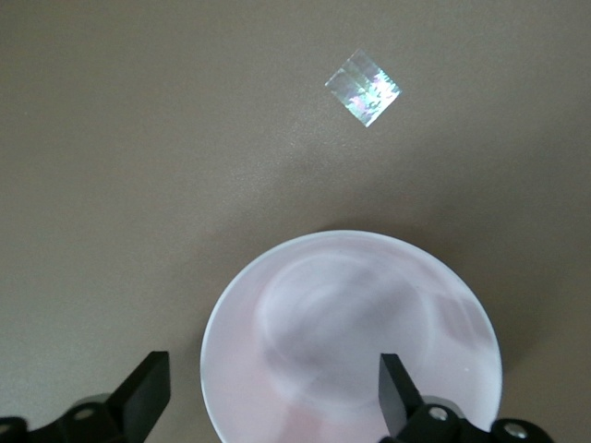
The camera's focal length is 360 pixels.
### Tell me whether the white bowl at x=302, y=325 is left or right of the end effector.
right

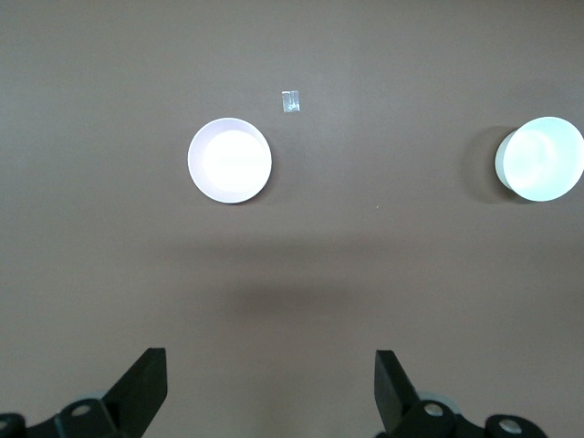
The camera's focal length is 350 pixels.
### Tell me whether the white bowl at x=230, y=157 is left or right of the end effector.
left

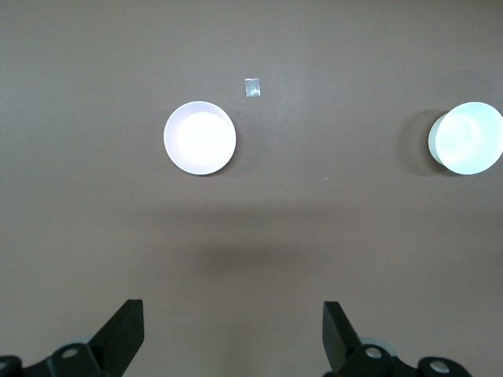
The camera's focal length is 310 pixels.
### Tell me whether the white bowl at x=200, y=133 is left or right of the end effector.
left

